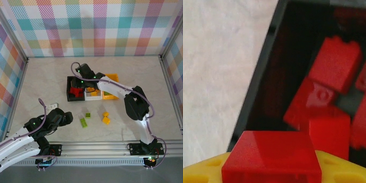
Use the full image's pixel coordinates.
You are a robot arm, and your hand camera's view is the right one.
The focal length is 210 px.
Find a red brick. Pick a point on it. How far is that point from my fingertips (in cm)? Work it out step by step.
Where the fingertips would meet: at (271, 163), depth ≈ 9.3 cm
Red brick: at (271, 160), depth ≈ 6.9 cm
Forward = object depth - fingertip depth = 6.9 - 9.3 = -2.4 cm
Right of the fingertips ≈ 0.0 cm
Down from the fingertips ≈ -1.0 cm
Total distance = √(forward² + right² + down²) = √((-2.4)² + 0.0² + (-1.0)²) = 2.6 cm
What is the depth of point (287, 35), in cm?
16.8
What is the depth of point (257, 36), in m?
0.266
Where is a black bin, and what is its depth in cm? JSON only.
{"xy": [260, 78], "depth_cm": 16.1}
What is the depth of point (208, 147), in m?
0.280
